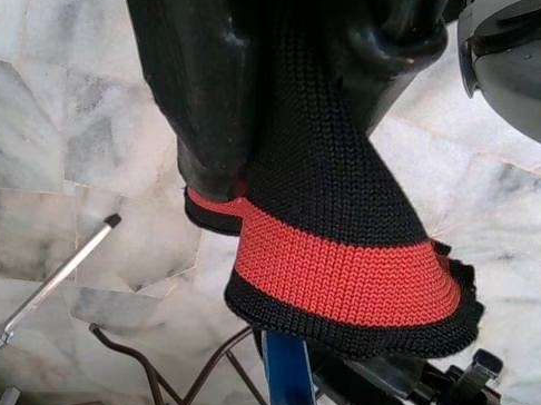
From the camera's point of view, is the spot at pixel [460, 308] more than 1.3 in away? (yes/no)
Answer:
yes
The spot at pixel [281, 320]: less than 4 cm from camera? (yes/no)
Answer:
no
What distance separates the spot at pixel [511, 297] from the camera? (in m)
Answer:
1.134
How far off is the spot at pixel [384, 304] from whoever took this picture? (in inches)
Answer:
2.5
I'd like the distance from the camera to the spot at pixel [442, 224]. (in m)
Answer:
1.004
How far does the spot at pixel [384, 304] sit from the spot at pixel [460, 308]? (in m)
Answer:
0.013
